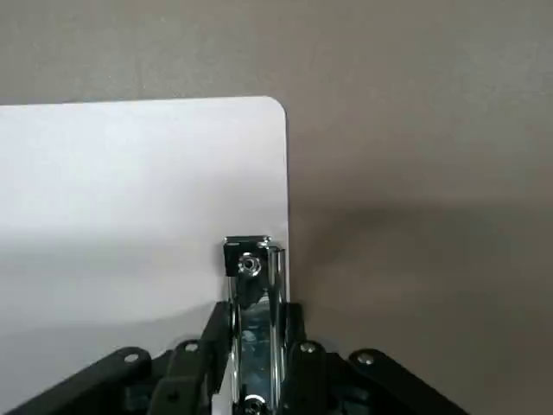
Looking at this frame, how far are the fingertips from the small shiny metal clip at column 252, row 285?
about 0.022 m

